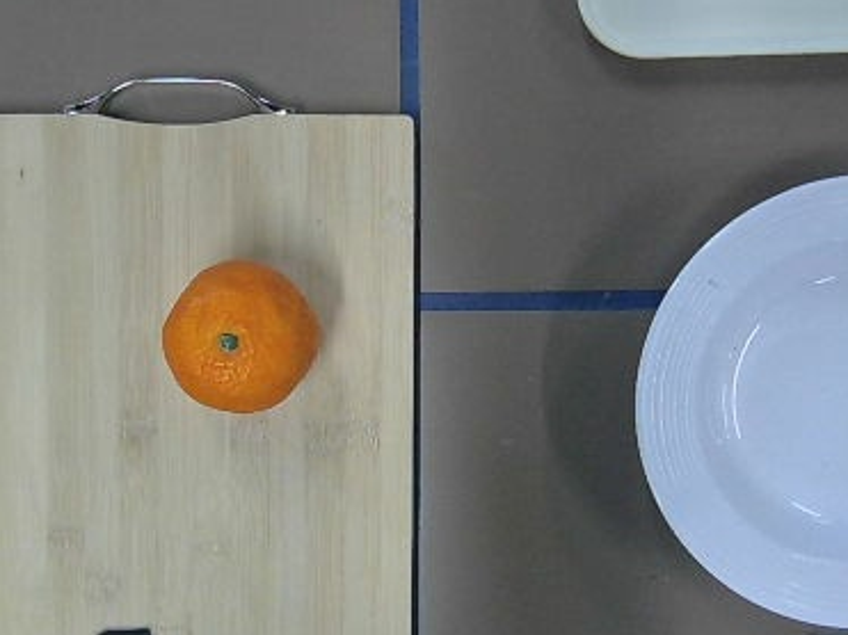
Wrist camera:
<question>Would a sleeve tailored to the bamboo cutting board at pixel (113,503) be too loose on the orange at pixel (243,334)?</question>
<answer>Yes.</answer>
<question>If the left half of the photo were blacked out, could you still see the bamboo cutting board at pixel (113,503)?</question>
<answer>No.</answer>
